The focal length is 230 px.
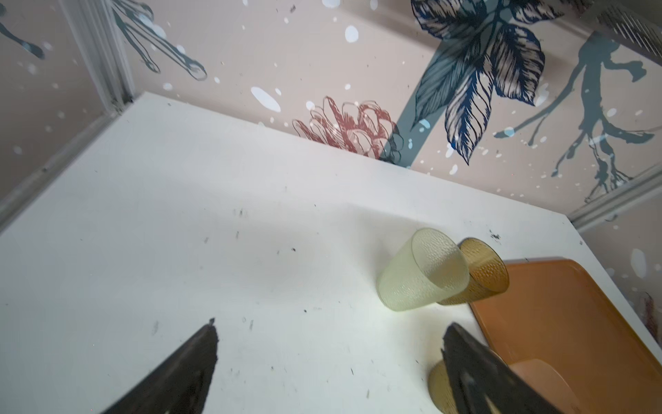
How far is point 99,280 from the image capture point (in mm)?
259

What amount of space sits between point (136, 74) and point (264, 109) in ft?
0.789

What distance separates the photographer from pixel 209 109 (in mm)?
490

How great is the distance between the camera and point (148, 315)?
0.254m

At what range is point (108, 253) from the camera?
27.6 cm

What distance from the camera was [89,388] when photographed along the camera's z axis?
21.2 cm

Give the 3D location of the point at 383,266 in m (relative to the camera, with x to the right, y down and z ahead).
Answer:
(0.088, 0.101, 0.386)

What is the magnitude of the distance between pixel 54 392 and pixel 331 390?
0.839 feet

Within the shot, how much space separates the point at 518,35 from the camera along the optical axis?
396 mm

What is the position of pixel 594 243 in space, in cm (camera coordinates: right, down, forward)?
(75.8, 11.2, 66.3)

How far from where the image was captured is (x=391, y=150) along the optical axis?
1.835 ft

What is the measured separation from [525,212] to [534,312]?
11.98 inches

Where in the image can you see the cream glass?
[419,272]

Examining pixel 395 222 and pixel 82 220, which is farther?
pixel 395 222

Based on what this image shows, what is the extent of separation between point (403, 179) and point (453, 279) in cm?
28.5

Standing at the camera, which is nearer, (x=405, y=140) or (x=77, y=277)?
(x=77, y=277)

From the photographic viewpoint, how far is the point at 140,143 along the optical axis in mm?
378

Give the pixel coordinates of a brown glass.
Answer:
(483, 272)

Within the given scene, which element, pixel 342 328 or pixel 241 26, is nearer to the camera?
pixel 342 328
